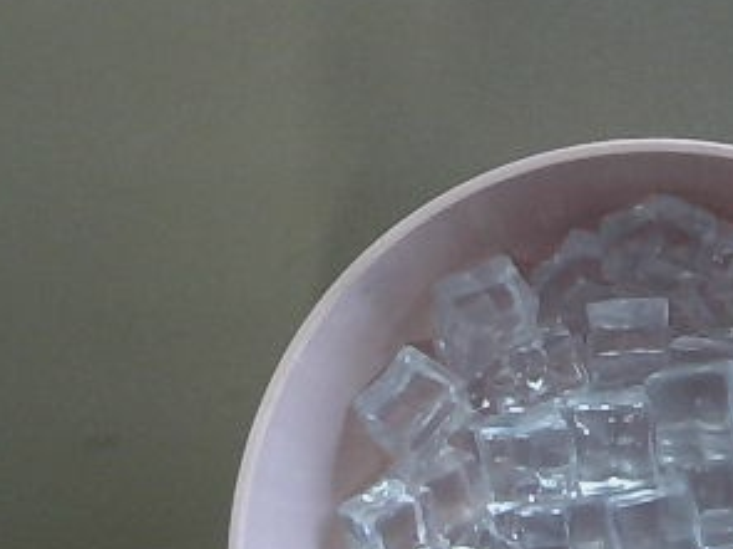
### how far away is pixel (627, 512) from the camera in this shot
11.8 inches

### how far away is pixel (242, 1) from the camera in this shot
15.5 inches

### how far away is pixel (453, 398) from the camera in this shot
12.9 inches

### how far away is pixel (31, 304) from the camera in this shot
16.1 inches

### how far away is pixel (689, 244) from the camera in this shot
12.0 inches

